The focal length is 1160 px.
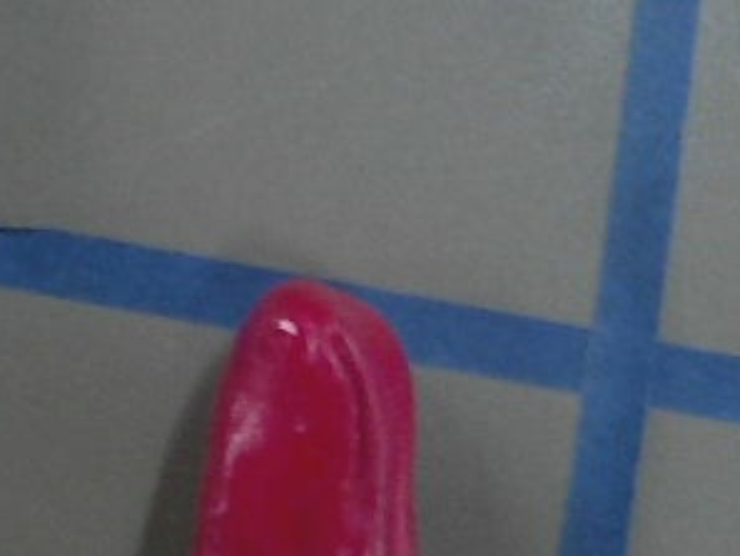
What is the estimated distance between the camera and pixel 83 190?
169 mm

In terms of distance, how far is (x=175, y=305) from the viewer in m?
0.168

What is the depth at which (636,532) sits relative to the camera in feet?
0.565

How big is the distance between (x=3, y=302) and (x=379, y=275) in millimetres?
55

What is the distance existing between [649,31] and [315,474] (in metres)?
0.087

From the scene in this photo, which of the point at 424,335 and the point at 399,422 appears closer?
the point at 399,422

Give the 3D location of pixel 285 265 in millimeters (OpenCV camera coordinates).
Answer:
(-13, -2, 171)

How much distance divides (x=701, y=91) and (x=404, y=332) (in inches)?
2.29

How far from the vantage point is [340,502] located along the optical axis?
144 mm

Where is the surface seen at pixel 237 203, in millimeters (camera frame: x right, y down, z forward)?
(-20, -11, 172)

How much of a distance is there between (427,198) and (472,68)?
21mm

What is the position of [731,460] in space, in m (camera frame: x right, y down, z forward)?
(0.053, 0.027, 0.176)

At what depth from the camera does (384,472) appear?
14.8cm

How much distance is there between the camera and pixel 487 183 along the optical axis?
0.177m

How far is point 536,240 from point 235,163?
0.152 ft

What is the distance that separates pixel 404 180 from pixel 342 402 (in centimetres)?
4.2

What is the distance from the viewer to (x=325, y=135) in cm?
17.5

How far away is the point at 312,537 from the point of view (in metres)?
0.143

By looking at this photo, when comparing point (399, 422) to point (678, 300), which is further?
point (678, 300)

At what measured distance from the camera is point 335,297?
0.157 metres
